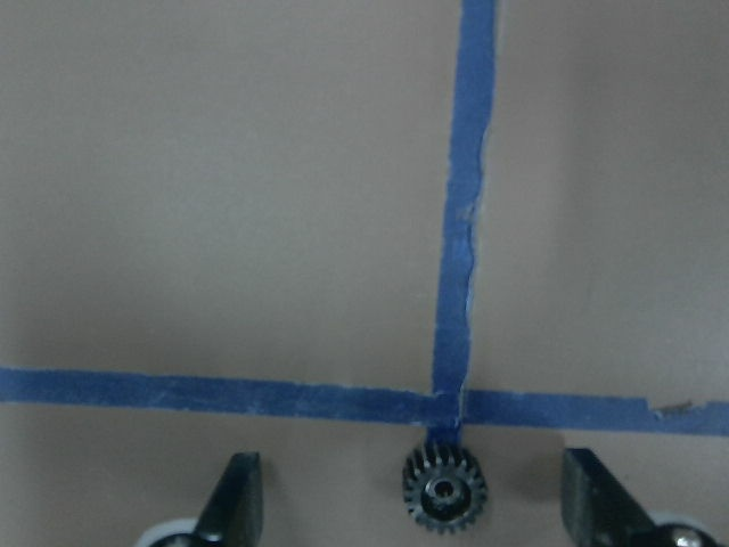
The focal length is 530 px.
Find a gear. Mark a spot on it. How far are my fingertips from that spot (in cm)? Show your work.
Where the fingertips would meet: at (408, 465), depth ~ 16.0 cm
Gear: at (444, 484), depth ~ 14.1 cm
Forward = object depth - fingertip depth = 14.1 - 16.0 = -1.9 cm
Right of the fingertips ~ 0.8 cm
Down from the fingertips ~ -0.1 cm
Total distance = sqrt(forward**2 + right**2 + down**2) = sqrt((-1.9)**2 + 0.8**2 + (-0.1)**2) = 2.1 cm
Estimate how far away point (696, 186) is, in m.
0.137
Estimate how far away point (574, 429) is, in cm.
14.7
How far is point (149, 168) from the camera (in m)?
0.137
